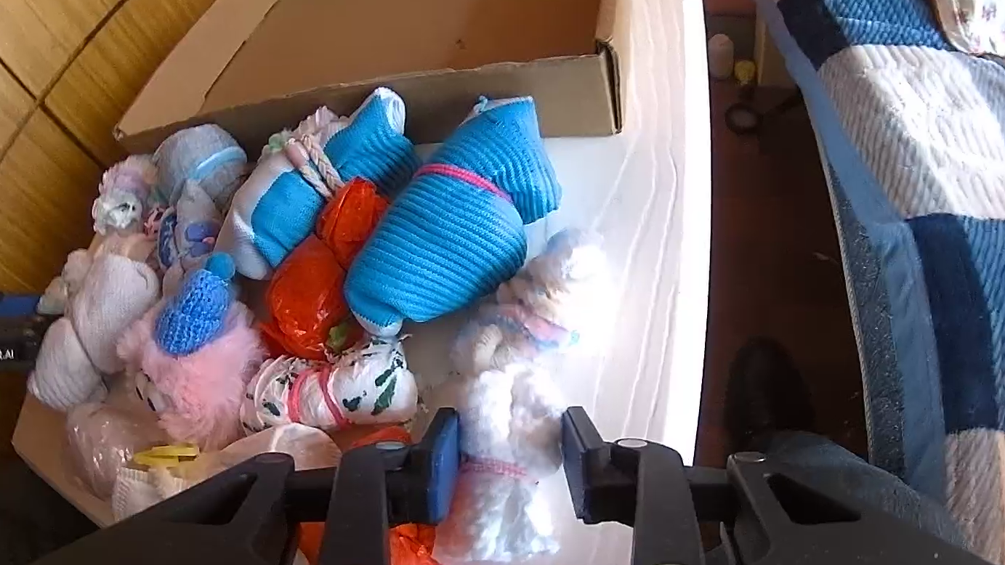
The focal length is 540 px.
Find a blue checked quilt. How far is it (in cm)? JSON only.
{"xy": [960, 165], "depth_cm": 31.9}
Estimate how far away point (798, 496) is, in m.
0.07
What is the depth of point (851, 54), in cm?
40.2
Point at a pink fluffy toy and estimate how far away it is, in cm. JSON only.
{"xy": [193, 355], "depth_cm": 17.2}
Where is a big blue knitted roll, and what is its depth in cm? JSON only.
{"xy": [451, 237], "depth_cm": 17.0}
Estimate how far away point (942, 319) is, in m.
0.28
